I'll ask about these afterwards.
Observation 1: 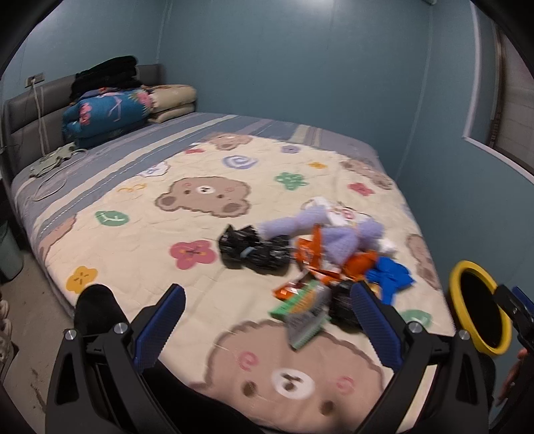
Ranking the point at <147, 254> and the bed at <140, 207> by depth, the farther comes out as the bed at <140, 207>.
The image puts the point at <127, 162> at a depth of 0.702 meters.
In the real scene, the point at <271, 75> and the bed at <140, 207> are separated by 1.667 meters, point to point.
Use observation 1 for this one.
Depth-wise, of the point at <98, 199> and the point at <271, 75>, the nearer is the point at <98, 199>.
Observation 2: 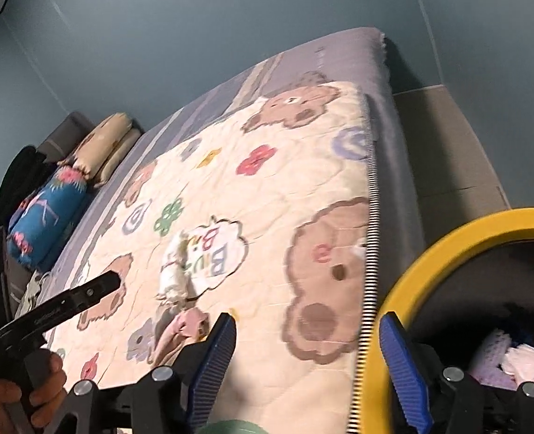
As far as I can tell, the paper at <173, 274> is 0.390 meters from the camera.
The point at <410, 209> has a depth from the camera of 0.388 meters.
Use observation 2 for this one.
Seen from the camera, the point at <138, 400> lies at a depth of 0.064 meters.
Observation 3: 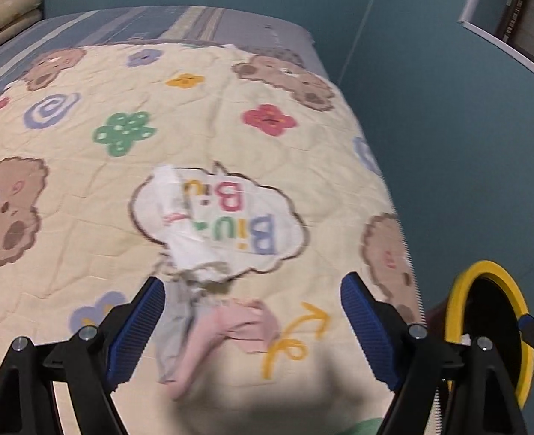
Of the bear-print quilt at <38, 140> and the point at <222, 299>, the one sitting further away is the bear-print quilt at <38, 140>.
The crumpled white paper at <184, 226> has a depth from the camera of 0.234 meters.
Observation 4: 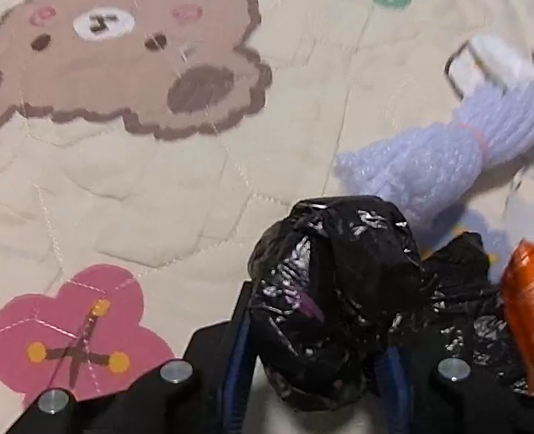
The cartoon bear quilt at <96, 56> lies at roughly 0.240 meters from the camera.
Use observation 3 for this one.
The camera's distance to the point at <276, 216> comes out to 0.297 meters.
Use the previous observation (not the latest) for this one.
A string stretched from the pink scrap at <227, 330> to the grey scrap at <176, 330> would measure 0.046 meters.
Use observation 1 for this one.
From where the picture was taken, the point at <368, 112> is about 1.358 meters away.
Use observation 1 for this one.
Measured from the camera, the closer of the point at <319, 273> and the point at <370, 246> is the point at <319, 273>.
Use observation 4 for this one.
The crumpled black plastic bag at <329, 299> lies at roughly 0.108 meters from the camera.
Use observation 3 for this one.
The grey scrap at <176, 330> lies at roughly 0.207 meters from the camera.
